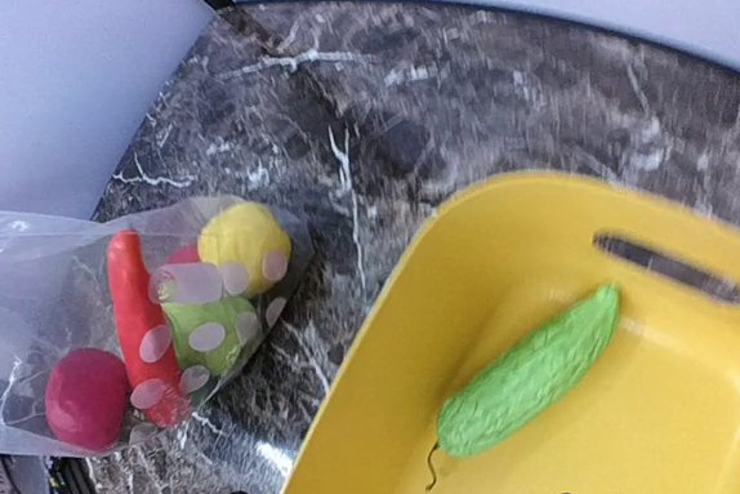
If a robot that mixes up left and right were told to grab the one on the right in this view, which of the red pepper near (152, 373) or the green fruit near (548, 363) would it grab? The red pepper
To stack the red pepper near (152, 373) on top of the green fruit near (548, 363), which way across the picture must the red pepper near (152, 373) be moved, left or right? Right
